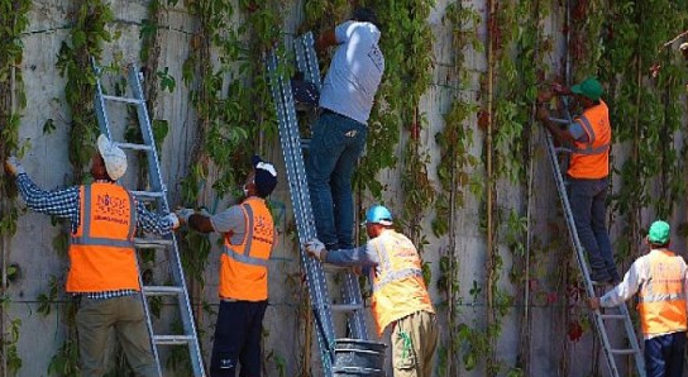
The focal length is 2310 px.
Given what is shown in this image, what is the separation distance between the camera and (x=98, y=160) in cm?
1502

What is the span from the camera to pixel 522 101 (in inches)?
811

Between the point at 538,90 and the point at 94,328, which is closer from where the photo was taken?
the point at 94,328

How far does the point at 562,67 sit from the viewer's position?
21.3m

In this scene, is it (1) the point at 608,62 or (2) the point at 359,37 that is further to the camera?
(1) the point at 608,62

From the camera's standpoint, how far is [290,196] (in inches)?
690

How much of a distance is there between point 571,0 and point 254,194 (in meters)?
6.20

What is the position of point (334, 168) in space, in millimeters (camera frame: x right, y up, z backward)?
(-70, 145, -17104)

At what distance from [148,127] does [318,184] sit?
1546 millimetres

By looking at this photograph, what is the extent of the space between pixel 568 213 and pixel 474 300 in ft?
4.26

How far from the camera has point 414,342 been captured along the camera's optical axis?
51.6ft

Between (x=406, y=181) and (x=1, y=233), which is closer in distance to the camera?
(x=1, y=233)

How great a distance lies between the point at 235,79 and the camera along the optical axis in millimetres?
17122

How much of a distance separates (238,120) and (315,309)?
1.50 m

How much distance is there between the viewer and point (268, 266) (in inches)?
685

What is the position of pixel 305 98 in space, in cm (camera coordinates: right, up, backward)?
(-29, 67, -1714)

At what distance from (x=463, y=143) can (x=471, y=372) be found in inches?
77.3

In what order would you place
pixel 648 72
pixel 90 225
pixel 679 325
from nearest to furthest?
1. pixel 90 225
2. pixel 679 325
3. pixel 648 72

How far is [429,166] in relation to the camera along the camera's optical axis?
763 inches

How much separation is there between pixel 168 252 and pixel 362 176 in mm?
2593

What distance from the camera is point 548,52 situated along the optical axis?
21087 mm

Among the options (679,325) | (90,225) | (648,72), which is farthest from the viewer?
(648,72)

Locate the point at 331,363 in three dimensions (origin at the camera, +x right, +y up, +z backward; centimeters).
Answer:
(-9, -126, -1655)
